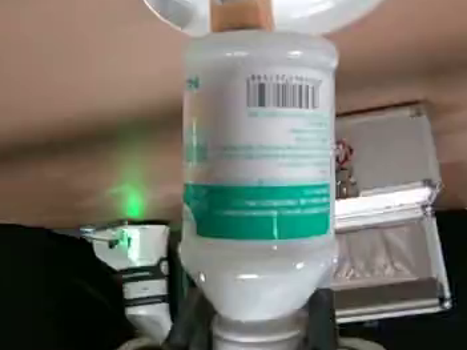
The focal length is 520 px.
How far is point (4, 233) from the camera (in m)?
1.125
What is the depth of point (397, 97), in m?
0.676
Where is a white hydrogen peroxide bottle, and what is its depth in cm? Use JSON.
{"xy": [258, 248], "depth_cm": 12.8}
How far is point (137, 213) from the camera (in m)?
1.231
